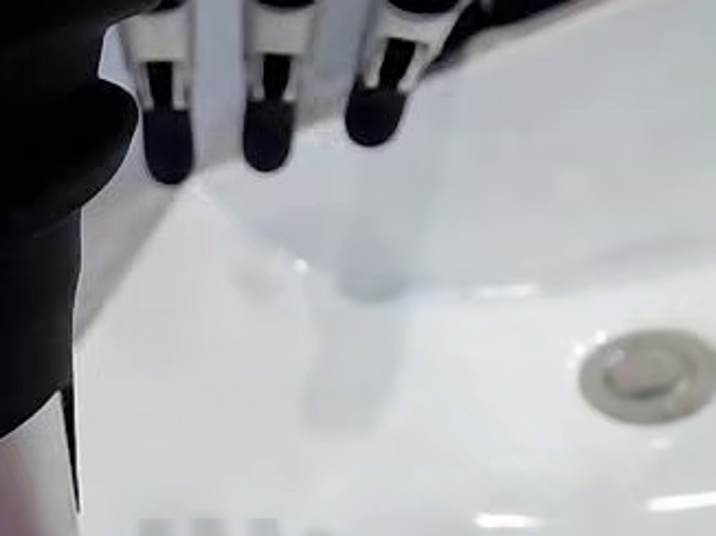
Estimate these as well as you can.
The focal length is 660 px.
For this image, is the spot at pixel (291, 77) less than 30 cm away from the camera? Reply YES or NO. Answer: YES.
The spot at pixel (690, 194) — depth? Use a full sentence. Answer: Seen from the camera, the spot at pixel (690, 194) lies at a depth of 36.9 cm.
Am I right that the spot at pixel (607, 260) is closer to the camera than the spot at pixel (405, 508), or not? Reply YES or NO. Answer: NO.
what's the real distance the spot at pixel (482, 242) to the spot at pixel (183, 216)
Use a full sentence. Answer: The vector from the spot at pixel (482, 242) to the spot at pixel (183, 216) has a length of 18.6 cm.
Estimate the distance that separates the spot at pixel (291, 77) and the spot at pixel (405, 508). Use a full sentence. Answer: In the real scene, the spot at pixel (291, 77) and the spot at pixel (405, 508) are separated by 23.3 cm, point to point.
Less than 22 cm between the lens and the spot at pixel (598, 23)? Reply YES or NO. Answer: NO.
